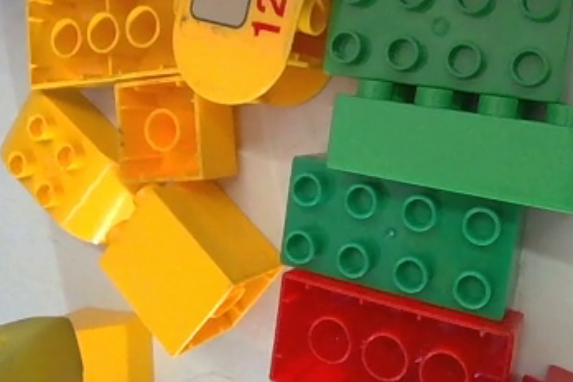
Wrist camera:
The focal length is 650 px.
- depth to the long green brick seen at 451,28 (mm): 164
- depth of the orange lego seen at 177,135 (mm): 196
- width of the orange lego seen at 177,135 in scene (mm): 35
